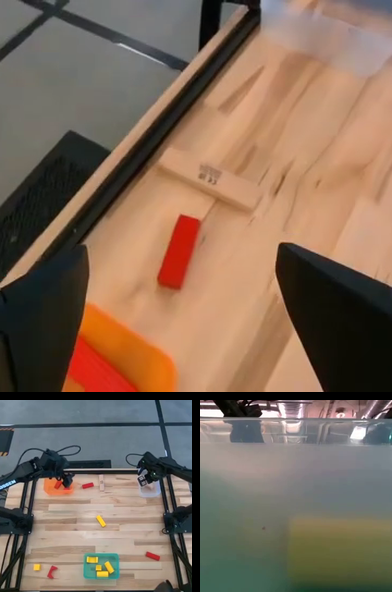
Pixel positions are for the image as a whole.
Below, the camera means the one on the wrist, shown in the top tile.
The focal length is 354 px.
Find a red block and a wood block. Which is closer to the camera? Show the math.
Red block: pixel (177, 250), depth ≈ 36.1 cm
Wood block: pixel (209, 181), depth ≈ 39.9 cm
Depths: 36.1 < 39.9
Closer to the camera: red block
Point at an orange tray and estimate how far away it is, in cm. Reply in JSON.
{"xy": [123, 354], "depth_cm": 31.5}
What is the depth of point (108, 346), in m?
0.323
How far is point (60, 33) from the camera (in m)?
1.869
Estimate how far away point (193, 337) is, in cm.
33.7
